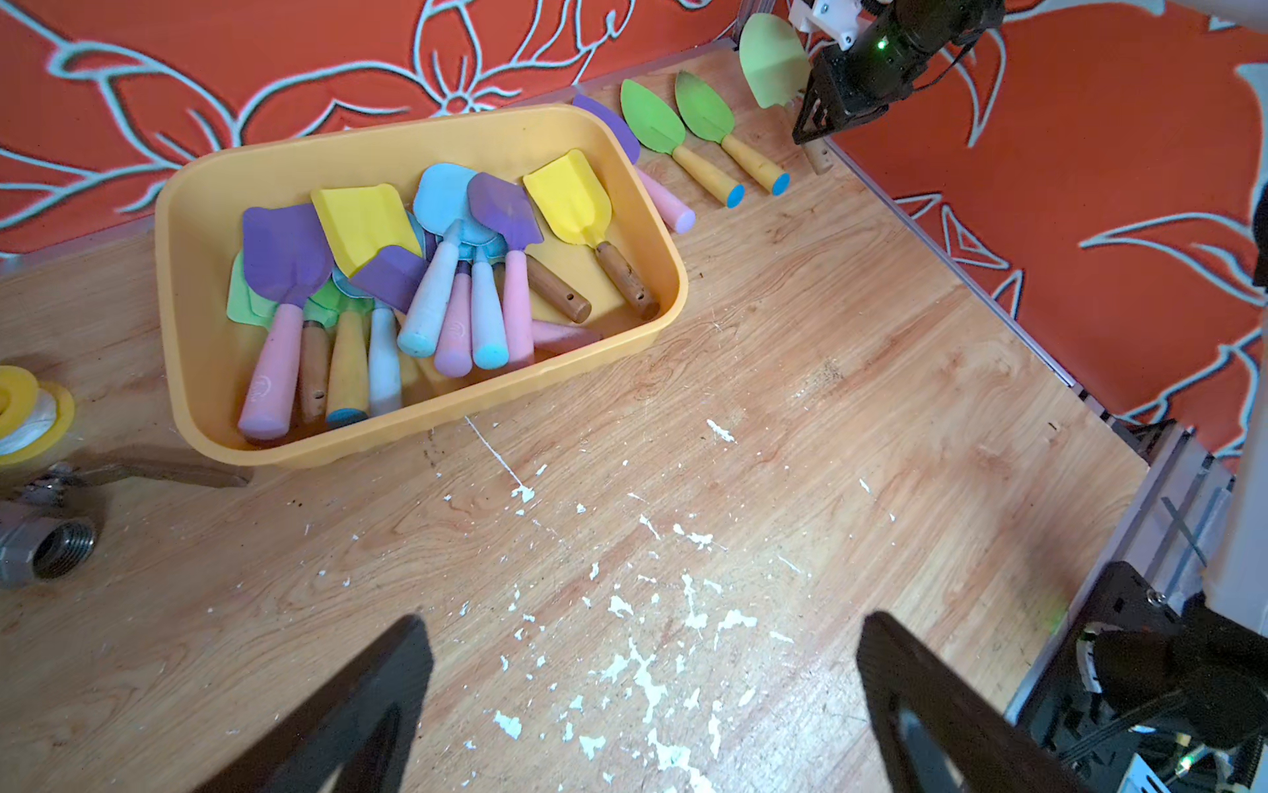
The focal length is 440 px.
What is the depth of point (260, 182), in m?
0.355
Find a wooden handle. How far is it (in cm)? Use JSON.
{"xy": [548, 285], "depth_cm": 39.7}
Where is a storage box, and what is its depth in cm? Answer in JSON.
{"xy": [508, 141], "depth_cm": 41.7}
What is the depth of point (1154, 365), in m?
0.497
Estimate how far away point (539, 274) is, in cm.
40.0
